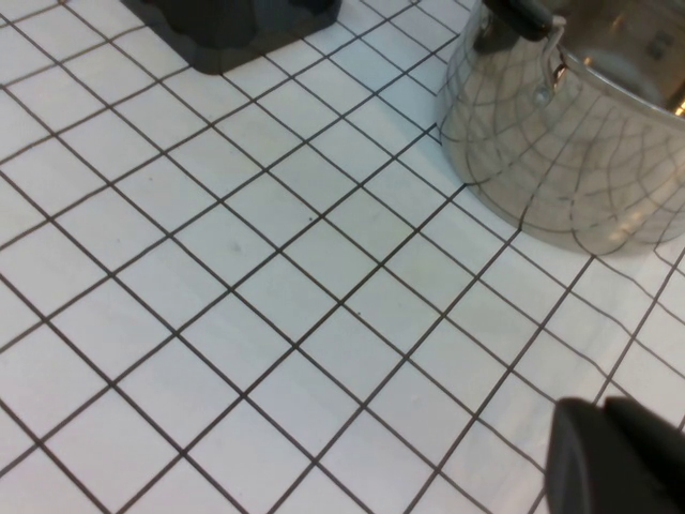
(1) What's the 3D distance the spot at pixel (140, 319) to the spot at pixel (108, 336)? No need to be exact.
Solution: 2 centimetres
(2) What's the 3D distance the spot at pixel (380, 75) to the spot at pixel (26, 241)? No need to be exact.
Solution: 27 centimetres
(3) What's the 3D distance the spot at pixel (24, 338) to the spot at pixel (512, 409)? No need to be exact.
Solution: 25 centimetres
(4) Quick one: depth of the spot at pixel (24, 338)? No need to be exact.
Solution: 32 centimetres
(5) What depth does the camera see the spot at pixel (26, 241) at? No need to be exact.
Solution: 34 centimetres
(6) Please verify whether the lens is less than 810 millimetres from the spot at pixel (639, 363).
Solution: Yes
